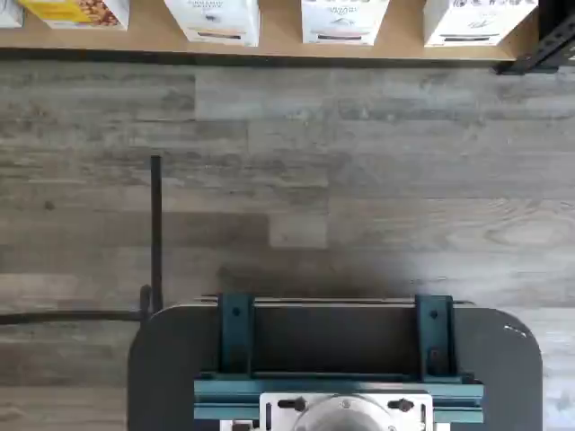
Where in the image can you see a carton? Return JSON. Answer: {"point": [213, 19]}
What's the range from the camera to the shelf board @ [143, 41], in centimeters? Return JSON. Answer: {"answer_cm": 92.9}
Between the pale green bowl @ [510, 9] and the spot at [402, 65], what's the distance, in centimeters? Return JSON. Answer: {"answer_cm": null}
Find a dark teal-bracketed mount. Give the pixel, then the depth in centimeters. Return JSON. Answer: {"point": [337, 359], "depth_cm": 66.5}
